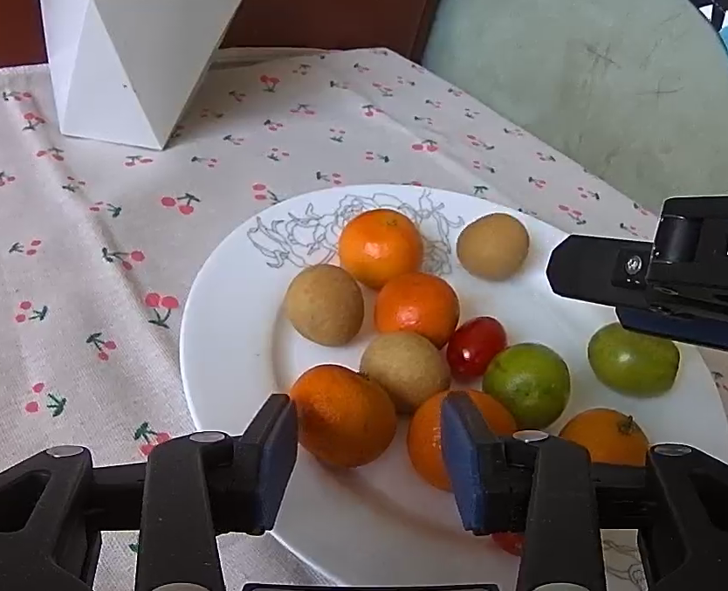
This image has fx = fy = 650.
What's the distance to the spot at (258, 153) from the camera position, in centimeters? No need to be exact.

~32 cm

How far back from the lens is the spot at (335, 443), in centimeters? No need to be exact.

~17 cm

is the spot at (84, 232) closer than 10 cm to the camera

no

Kindly provide the distance between the spot at (714, 368) and the spot at (514, 77). Give it in centimeters. No need to be exact.

~28 cm

